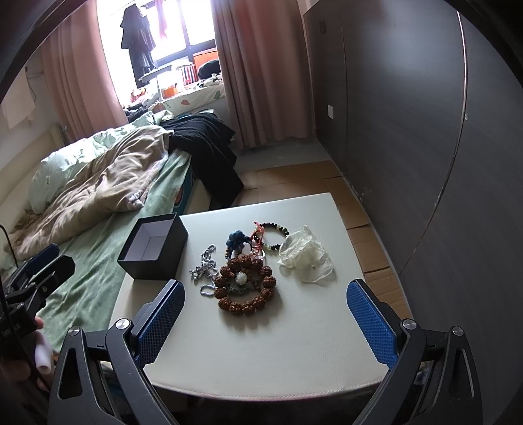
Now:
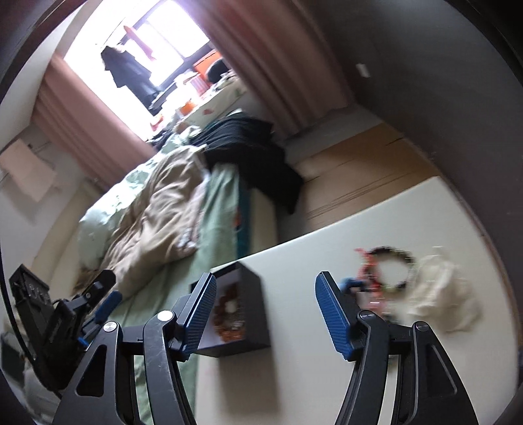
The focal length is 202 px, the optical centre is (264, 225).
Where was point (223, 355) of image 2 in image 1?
[140, 277]
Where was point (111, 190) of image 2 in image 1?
[78, 142]
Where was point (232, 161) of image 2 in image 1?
[188, 151]
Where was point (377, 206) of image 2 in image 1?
[277, 201]
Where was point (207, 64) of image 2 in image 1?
[204, 59]
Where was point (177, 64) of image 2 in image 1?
[180, 48]
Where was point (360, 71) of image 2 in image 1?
[328, 112]
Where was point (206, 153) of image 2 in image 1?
[170, 137]
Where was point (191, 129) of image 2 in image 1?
[165, 113]
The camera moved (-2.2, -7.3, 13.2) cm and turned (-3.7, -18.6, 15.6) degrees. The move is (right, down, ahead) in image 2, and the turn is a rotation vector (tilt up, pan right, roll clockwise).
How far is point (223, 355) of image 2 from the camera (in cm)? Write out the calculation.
Match in image 1: (140, 277)
Lens distortion: too large to triangulate
Depth by eye ≈ 24.6 cm
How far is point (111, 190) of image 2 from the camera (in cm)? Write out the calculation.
Match in image 1: (78, 142)
Lens distortion: too large to triangulate
Depth by eye ≈ 113.0 cm
